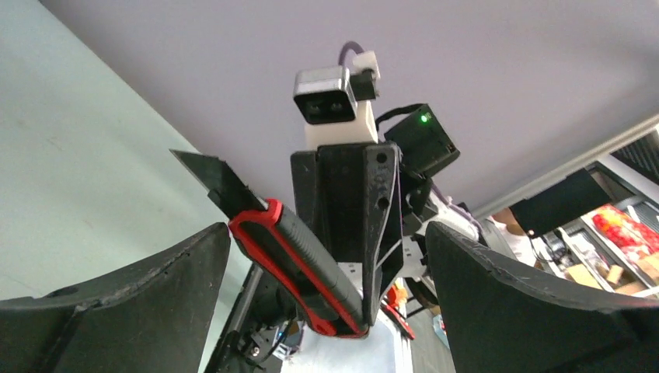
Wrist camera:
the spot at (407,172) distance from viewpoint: 0.33 metres.
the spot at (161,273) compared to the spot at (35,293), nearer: The spot at (161,273).
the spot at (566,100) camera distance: 0.71 metres.
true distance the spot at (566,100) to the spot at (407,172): 0.60 metres.
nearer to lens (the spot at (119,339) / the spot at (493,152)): The spot at (119,339).
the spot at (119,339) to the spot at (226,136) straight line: 0.80 metres.
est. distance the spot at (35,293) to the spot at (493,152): 0.85 metres.
